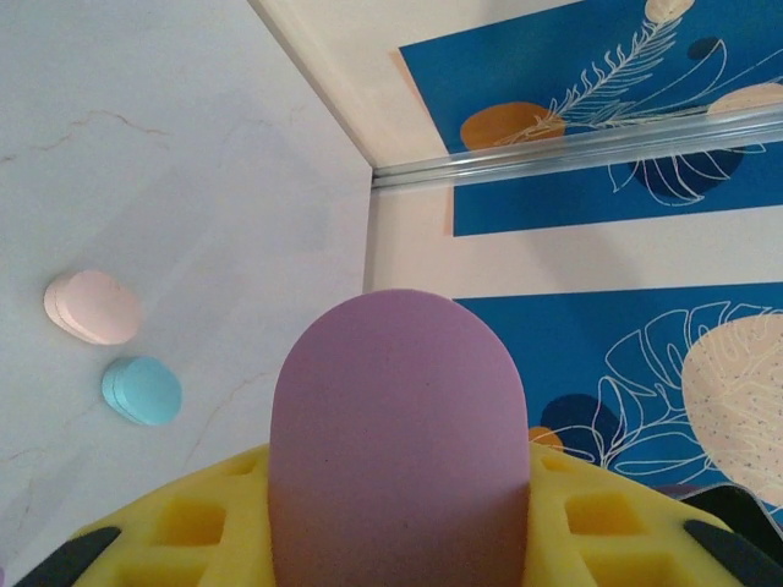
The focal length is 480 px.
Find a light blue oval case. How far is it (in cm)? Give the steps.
Pixel: (142, 391)
Edge pixels: (102, 390), (181, 390)
Apparent size = 181 − 102 = 79 px
Real size ≈ 5.5 cm
Distance from the camera = focal length × real size / apparent size = 480 × 5.5 / 79 = 33.4 cm
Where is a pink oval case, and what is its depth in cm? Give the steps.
Pixel: (92, 306)
Edge pixels: (78, 337), (109, 275)
Apparent size = √((109 − 78)² + (337 − 275)²) = 69 px
Real size ≈ 4.4 cm
Distance from the camera = focal length × real size / apparent size = 480 × 4.4 / 69 = 30.6 cm
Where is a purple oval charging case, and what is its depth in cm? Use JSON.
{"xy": [399, 428], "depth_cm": 7.2}
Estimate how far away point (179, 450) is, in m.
0.400
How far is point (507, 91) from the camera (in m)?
0.674
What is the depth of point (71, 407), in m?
0.316
